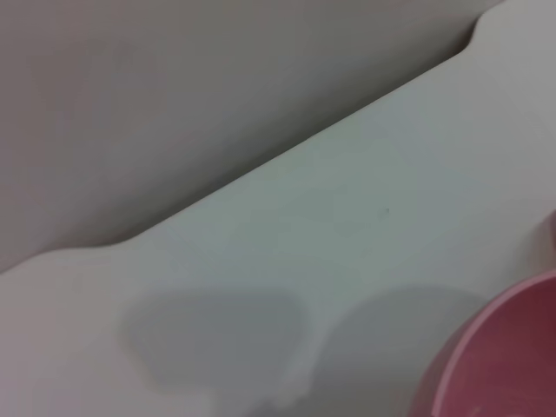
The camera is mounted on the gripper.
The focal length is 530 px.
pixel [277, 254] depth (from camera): 324mm.
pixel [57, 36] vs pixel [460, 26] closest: Pixel [57, 36].
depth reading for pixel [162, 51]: 279mm.
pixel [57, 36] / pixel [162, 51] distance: 56mm.
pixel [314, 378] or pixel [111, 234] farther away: Pixel [111, 234].
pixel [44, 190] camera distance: 300mm.
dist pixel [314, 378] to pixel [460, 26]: 321mm.
